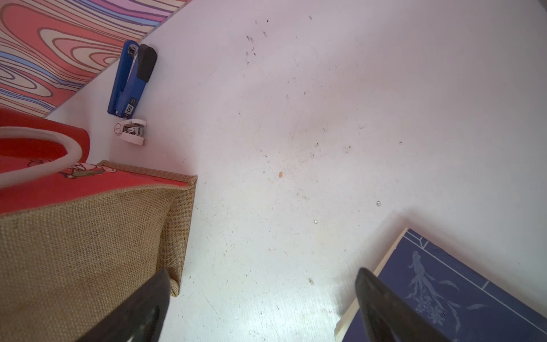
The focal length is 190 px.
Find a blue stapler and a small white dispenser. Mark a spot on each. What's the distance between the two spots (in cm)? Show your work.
Blue stapler: pixel (131, 78), depth ≈ 39.8 cm
Small white dispenser: pixel (130, 131), depth ≈ 39.0 cm
Offset in the image plane ≈ 10.4 cm
Depth offset = 39.8 - 39.0 = 0.8 cm
Straight-line distance = sqrt(offset in the image plane^2 + depth offset^2) = sqrt(10.4^2 + 0.8^2) = 10.4 cm
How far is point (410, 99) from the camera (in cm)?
23.5
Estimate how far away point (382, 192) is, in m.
0.234
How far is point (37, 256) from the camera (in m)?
0.171
